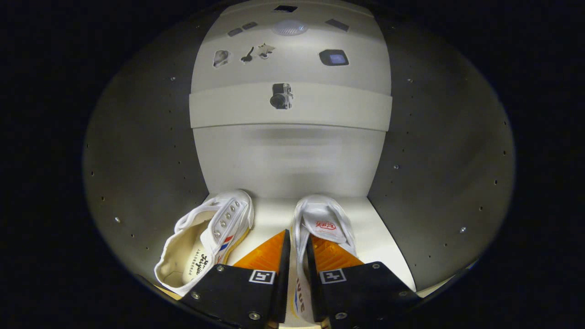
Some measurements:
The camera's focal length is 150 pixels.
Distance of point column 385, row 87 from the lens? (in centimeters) Approx. 17.8 cm.
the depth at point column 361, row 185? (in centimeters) Approx. 26.9 cm.
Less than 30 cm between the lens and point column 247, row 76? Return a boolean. True
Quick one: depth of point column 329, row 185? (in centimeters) Approx. 27.0 cm.
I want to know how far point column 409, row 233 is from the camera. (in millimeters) Approx. 139 mm.
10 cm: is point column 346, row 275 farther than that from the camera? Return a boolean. False
